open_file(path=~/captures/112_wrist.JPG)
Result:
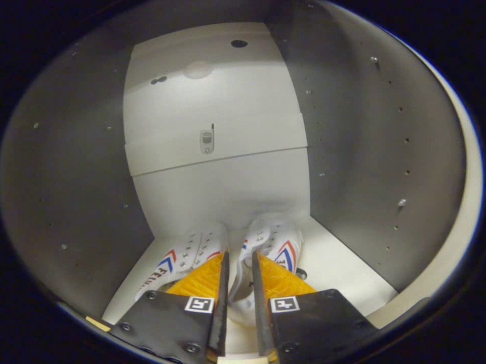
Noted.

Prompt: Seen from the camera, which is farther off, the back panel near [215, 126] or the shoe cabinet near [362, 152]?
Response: The back panel.

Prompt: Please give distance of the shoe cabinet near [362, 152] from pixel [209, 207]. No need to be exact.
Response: About 10 inches.

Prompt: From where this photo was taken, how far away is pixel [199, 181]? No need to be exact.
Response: About 11 inches.

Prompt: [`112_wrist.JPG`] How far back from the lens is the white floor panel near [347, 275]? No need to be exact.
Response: About 5 inches.

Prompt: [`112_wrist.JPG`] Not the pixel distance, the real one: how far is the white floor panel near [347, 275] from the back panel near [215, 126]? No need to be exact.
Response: About 12 inches.

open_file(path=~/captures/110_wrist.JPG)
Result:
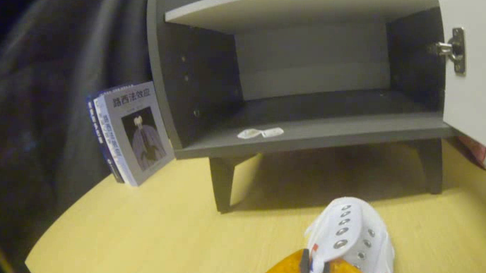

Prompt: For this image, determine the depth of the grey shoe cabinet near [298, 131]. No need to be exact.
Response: About 10 inches.

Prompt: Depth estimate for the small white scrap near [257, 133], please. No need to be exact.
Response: About 11 inches.

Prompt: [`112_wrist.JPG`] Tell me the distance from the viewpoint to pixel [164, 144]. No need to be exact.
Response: About 10 inches.

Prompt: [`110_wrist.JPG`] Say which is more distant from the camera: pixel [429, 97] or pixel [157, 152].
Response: Pixel [157, 152].

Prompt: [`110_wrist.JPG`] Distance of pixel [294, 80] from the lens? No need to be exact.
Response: About 20 inches.

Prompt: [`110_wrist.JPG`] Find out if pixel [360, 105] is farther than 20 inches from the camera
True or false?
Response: False.

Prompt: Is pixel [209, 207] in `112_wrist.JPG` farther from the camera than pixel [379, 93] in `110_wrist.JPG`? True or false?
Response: False.

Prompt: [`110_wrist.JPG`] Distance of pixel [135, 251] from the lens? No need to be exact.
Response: About 12 inches.

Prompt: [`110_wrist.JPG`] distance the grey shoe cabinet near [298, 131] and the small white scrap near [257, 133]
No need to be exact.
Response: About 2 inches.

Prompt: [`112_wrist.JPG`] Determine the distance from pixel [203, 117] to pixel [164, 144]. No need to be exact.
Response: About 3 inches.

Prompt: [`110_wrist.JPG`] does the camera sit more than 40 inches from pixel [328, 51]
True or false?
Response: False.

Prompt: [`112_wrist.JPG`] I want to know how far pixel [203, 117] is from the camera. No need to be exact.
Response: About 10 inches.

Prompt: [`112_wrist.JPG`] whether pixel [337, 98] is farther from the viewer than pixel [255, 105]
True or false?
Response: False.

